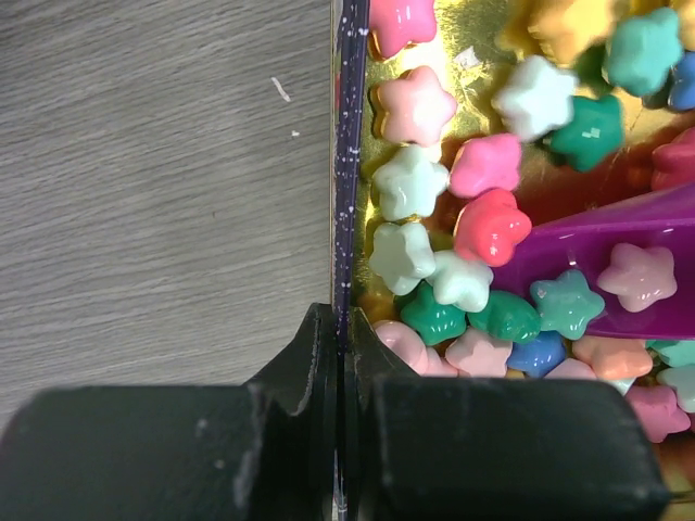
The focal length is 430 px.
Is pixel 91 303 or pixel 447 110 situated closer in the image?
pixel 447 110

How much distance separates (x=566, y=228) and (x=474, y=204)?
32 mm

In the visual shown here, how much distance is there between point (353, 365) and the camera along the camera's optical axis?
0.304 ft

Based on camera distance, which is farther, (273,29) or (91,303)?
(91,303)

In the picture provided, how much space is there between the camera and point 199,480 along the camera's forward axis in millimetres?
30

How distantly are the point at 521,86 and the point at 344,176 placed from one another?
0.275 feet

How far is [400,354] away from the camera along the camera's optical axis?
0.16 metres

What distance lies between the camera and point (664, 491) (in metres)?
0.03

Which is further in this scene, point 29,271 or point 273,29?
point 29,271

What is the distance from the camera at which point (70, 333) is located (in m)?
0.21

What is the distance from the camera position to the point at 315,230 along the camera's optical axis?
18.4cm

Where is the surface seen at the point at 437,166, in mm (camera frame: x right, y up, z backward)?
(31, 33, -148)

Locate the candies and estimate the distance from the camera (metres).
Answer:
[488,221], 0.144 metres

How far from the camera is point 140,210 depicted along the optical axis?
0.616ft

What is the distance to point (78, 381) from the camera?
8.46 inches

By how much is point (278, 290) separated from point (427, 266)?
73 mm

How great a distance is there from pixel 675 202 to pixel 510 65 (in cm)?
7.0

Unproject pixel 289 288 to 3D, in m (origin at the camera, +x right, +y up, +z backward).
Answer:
(-0.027, -0.011, -0.192)
